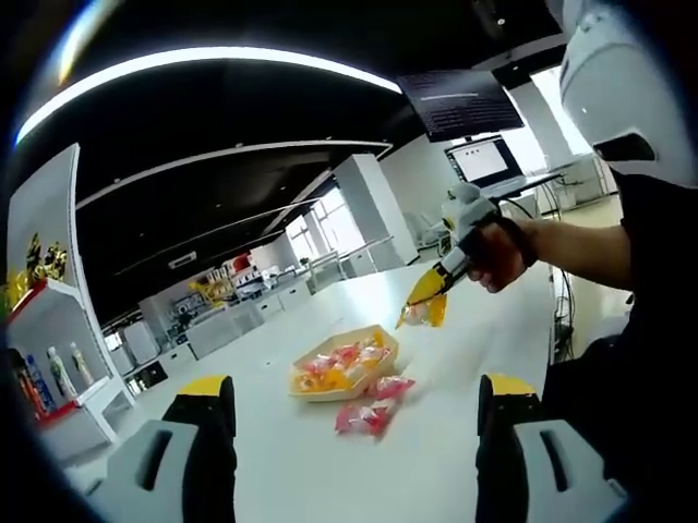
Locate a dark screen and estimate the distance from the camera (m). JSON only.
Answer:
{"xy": [458, 104], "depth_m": 0.707}

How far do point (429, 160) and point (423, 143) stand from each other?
416mm

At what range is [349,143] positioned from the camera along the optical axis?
379.6cm

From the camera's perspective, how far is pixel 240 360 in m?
0.663

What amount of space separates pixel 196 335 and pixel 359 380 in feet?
3.424

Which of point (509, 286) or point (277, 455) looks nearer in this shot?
point (277, 455)

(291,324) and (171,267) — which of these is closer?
(291,324)

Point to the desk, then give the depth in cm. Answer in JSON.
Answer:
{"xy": [327, 458], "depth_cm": 19.3}

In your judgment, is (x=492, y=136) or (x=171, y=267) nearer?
(x=492, y=136)

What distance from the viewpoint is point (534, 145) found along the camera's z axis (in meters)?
2.721

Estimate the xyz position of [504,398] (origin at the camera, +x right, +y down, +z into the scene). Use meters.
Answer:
(0.060, 0.053, 0.067)

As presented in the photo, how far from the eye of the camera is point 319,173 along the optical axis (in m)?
4.722

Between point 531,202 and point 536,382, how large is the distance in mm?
2245

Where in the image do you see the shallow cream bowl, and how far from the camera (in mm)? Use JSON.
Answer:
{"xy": [384, 343], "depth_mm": 391}

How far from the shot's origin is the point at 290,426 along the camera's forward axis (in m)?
0.270

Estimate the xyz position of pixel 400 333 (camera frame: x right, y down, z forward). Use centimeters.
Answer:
(8.9, 13.6, 44.0)

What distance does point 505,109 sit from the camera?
711mm

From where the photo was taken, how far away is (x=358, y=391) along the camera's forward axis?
0.925ft

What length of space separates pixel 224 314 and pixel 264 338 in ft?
1.347

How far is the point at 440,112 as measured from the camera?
0.708 metres
